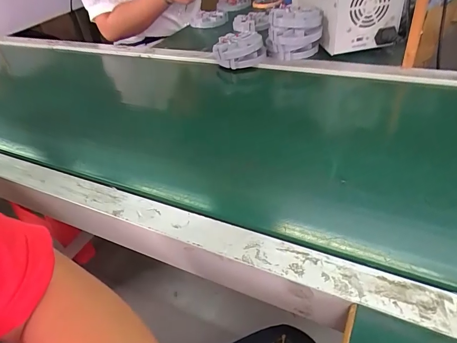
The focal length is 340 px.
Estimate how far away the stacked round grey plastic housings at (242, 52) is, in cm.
70.5
